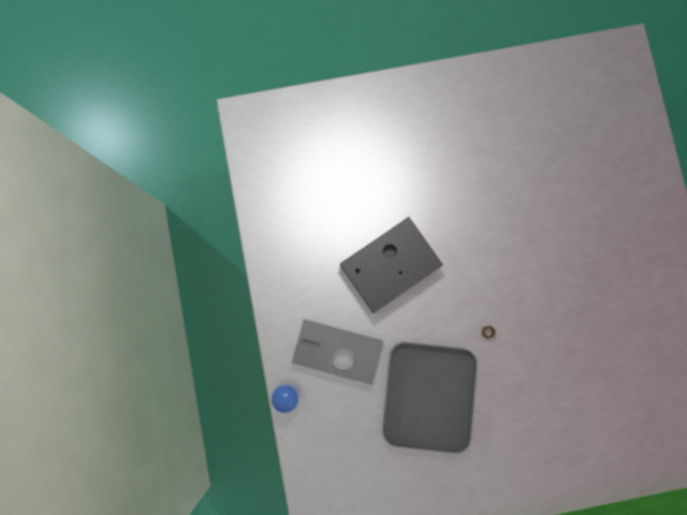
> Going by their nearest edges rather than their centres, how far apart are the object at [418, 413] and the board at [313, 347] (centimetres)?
approx. 1.6 cm
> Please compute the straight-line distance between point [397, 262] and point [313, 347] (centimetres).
approx. 18.7 cm
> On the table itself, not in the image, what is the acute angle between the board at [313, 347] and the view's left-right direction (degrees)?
approx. 15 deg
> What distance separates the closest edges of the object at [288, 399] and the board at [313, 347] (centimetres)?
approx. 3.3 cm
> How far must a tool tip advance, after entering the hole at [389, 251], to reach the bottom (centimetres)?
approx. 1.9 cm
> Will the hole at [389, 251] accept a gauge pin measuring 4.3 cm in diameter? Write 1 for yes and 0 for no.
0
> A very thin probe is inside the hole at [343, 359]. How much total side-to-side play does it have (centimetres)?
approx. 3.5 cm
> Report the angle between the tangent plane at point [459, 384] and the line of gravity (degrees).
approx. 90 deg
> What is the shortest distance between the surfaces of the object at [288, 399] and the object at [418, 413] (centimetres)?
approx. 13.4 cm
